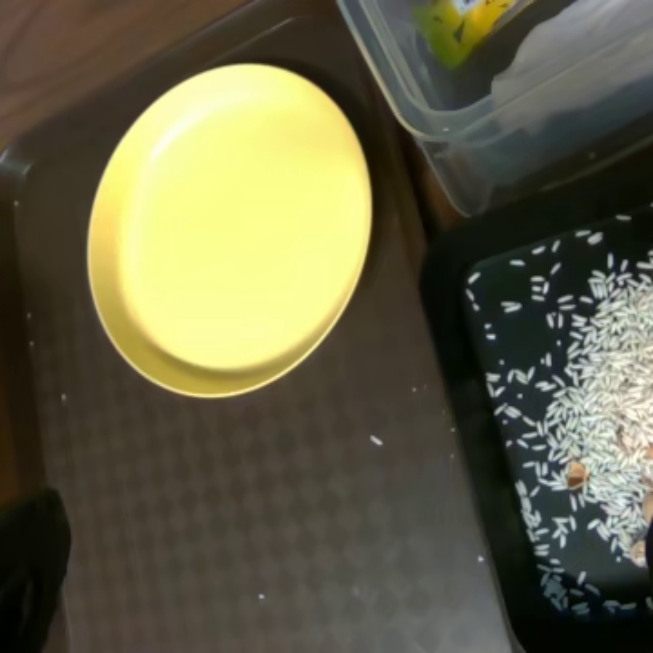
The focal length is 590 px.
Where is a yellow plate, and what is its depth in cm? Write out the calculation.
Position in the image: (233, 218)
Edge pixels: (175, 391), (282, 71)
Apparent span = √((282 - 175)² + (391 - 71)²) = 337 px
Actual span ≈ 18.6 cm
Distance = focal length × actual span / apparent span = 590 × 18.6 / 337 = 32.6 cm
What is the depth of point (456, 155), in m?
0.28
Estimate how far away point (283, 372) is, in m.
0.30
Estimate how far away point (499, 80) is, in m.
0.27
